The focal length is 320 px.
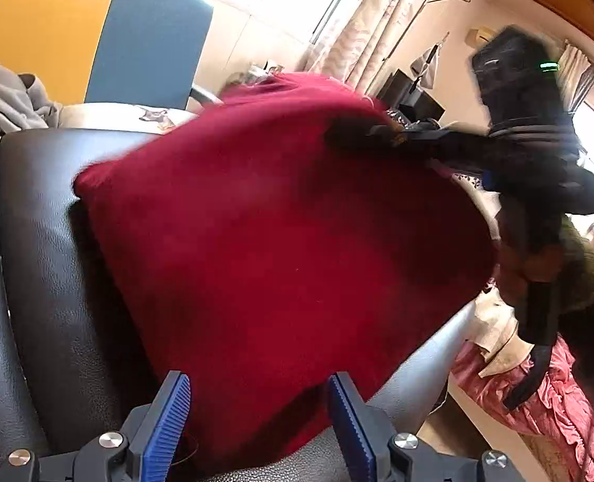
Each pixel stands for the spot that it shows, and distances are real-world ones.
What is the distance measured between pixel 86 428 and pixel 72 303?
0.094 meters

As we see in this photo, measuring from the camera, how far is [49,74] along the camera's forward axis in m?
0.619

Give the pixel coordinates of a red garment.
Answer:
[275,261]

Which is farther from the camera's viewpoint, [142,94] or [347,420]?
[142,94]

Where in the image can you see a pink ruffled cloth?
[570, 429]

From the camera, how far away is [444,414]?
1.196 meters

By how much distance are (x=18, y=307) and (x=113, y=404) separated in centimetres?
9.8

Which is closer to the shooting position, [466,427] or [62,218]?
[62,218]

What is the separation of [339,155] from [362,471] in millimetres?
164

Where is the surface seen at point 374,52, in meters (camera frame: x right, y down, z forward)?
(0.461, -1.075, 1.579)

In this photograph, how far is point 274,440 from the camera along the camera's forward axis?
0.443 feet

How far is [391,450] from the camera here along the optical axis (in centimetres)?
6.8

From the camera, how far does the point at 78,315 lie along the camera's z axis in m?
0.180

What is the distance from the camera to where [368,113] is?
185 mm

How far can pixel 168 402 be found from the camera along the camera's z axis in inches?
3.40

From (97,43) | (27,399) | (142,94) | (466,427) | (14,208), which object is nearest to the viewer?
(27,399)

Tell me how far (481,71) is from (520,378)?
116.3 centimetres

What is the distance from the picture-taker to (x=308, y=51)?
163.3 centimetres

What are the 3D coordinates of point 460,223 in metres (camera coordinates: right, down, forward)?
(0.097, -0.013, 0.175)

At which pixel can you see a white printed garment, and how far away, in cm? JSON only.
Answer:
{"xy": [128, 114], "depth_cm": 71.7}
